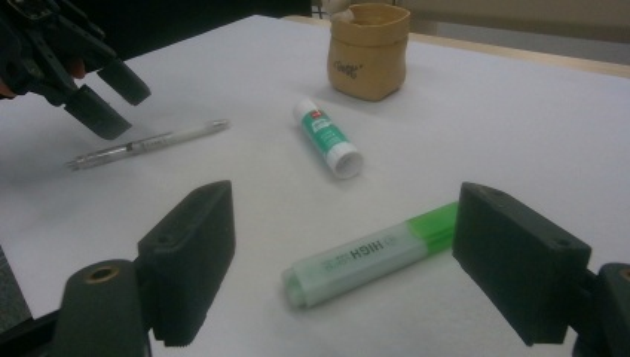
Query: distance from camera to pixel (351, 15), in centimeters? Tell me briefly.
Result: Maybe 31.6 centimeters.
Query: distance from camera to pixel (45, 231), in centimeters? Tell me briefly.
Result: Maybe 23.5 centimeters.
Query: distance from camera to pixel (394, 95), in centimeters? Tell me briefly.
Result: Maybe 34.9 centimeters.
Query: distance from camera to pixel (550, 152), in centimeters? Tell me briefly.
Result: Maybe 25.9 centimeters.
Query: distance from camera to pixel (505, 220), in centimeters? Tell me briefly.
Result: Maybe 7.9 centimeters.
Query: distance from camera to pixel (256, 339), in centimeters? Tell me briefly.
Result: Maybe 16.4 centimeters.
